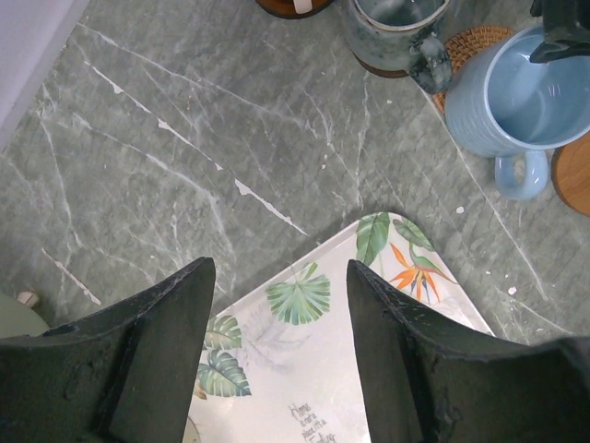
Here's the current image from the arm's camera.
Q: Without moving the gripper, would the woven coaster seen at (470, 41) need to be moved left to get in line with it?
1. No
2. Yes
A: 2
Q: left or right: which way must the light blue cup shift to be centred horizontally in the frame?
1. left
2. right
A: 1
